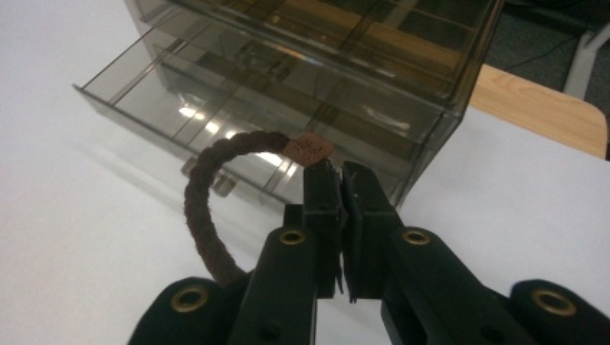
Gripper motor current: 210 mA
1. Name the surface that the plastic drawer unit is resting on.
a white tabletop
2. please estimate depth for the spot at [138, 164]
0.253 m
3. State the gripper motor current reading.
210 mA
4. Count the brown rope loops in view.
one
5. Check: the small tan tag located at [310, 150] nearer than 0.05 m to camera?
No
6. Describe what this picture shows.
A black robot gripper is in front of a dark brown rope loop with a small reddish-brown tag, beside a clear smoky plastic drawer unit with an open drawer on a white surface.
